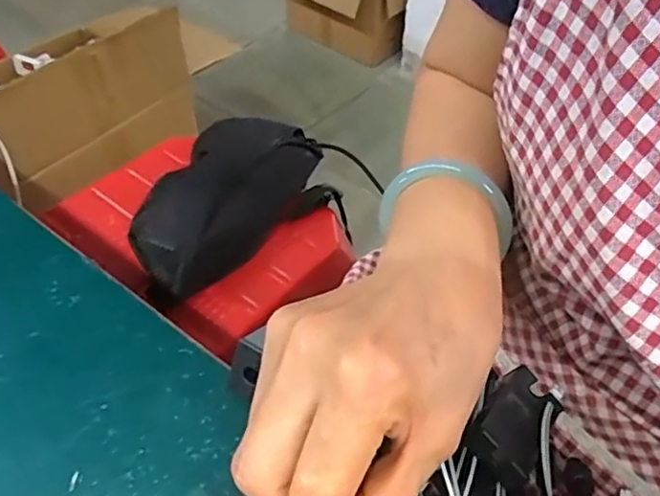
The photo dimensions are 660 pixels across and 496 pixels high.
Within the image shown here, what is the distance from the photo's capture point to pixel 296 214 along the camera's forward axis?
67.7 cm

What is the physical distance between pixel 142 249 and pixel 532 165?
44.7 centimetres

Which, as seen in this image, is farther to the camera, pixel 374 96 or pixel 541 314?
pixel 374 96

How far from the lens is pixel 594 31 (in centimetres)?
20.9

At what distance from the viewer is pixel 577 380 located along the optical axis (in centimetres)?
31.0

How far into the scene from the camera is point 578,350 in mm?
302

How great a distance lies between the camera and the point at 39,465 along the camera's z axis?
269 mm

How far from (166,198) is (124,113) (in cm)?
45.6

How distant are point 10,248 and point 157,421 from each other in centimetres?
14.4

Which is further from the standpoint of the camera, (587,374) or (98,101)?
(98,101)

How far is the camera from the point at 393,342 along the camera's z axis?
0.620 ft

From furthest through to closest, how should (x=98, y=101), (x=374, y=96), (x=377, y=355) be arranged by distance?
1. (x=374, y=96)
2. (x=98, y=101)
3. (x=377, y=355)

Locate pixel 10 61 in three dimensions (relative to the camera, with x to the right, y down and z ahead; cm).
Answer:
(-57.8, -33.8, 111.2)

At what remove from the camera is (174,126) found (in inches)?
42.75

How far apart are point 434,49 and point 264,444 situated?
27.5cm

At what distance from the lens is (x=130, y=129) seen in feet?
3.310

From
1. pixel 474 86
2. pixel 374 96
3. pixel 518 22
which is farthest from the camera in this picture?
pixel 374 96

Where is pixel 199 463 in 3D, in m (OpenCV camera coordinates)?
(-0.058, 0.096, 0.270)

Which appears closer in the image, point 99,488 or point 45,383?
point 99,488

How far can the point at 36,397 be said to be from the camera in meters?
0.290

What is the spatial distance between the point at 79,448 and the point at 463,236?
19.4cm

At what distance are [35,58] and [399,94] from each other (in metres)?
0.906

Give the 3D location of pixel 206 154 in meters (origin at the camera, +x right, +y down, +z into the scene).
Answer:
(-0.129, -0.098, 0.629)
